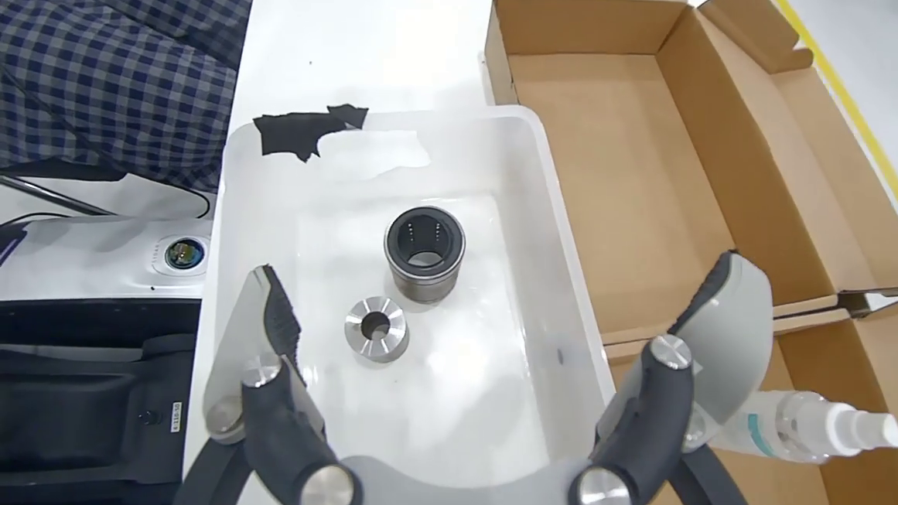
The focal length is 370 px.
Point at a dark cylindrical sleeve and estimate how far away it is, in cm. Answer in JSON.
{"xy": [425, 249], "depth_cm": 26.4}
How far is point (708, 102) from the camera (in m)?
0.353
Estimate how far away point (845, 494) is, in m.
0.250
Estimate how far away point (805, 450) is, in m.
0.181
